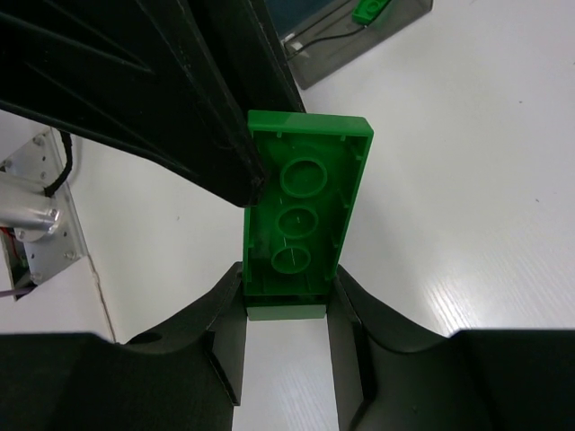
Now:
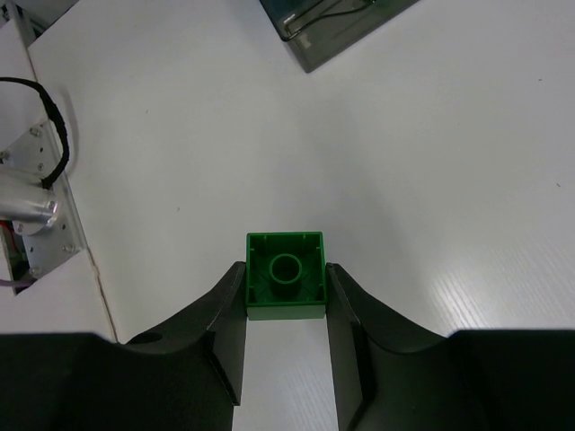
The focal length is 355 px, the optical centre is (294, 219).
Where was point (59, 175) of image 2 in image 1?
[62, 184]
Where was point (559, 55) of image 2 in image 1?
[537, 79]
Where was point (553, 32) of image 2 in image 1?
[532, 58]
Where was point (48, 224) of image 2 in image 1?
[50, 232]
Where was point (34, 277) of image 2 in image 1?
[35, 283]
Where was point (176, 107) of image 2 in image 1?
hidden
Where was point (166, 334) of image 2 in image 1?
on the gripper
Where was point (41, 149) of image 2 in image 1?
[44, 158]
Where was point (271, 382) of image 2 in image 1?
[266, 386]
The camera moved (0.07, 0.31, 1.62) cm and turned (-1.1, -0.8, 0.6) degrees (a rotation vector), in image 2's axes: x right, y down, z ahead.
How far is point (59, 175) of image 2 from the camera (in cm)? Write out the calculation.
Match in image 1: (62, 184)
Lens distortion: small
Corrected for the turn = (62, 184) rotated by (1.1, 0.8, -0.6) degrees = (68, 180)
Parallax in x = 68 - 59 = 9 px, too small to triangulate
Estimated depth ≈ 44.4 cm
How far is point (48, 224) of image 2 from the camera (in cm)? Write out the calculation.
Match in image 1: (50, 232)
Lens distortion: small
Corrected for the turn = (50, 232) rotated by (1.1, 0.8, -0.6) degrees = (57, 228)
Parallax in x = 57 - 48 = 9 px, too small to triangulate
Estimated depth ≈ 44.1 cm
